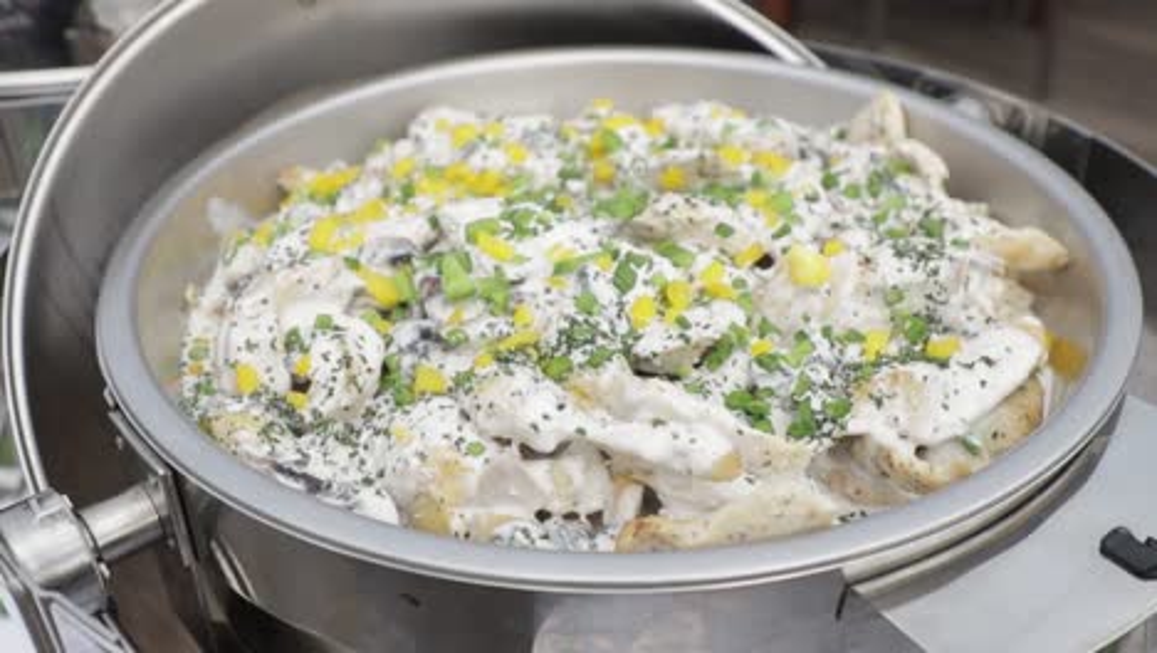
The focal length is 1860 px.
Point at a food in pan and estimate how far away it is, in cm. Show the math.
Position in the image: (621, 325)
Opposite edges: (184, 347), (1074, 354)
Span in the image = √((1074 − 184)² + (354 − 347)²) = 890 px
Real span ≈ 32.9 cm
Distance = focal length × real span ÷ span in the image = 1860 × 32.9 ÷ 890 = 68.8 cm
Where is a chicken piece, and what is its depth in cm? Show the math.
Position in the image: (735, 520)
Opposite edges: (616, 542), (831, 500)
Span in the image = √((831 − 616)² + (542 − 500)²) = 219 px
Real span ≈ 6.8 cm
Distance = focal length × real span ÷ span in the image = 1860 × 6.8 ÷ 219 = 57.8 cm
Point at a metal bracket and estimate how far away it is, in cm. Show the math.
Position in the image: (159, 478)
Opposite edges: (107, 389), (194, 560)
Span in the image = √((194 − 107)² + (560 − 389)²) = 192 px
Real span ≈ 6.4 cm
Distance = focal length × real span ÷ span in the image = 1860 × 6.4 ÷ 192 = 62.0 cm
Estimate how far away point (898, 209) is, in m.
0.757
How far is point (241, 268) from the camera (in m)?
0.742
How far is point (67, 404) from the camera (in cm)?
72.2
